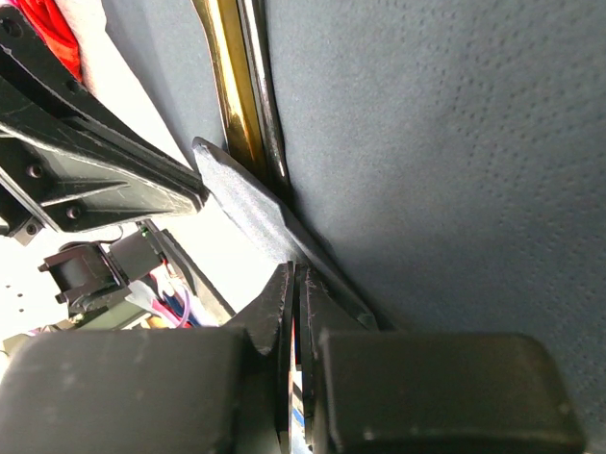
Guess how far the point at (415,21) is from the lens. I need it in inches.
2.3 in, roughly.

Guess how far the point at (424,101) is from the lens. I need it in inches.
2.6 in, roughly.

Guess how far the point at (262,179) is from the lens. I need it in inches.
5.1 in, roughly.

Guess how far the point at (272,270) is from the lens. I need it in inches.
7.1 in, roughly.

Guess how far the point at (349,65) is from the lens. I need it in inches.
3.0 in, roughly.

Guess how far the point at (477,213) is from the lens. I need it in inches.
2.7 in, roughly.

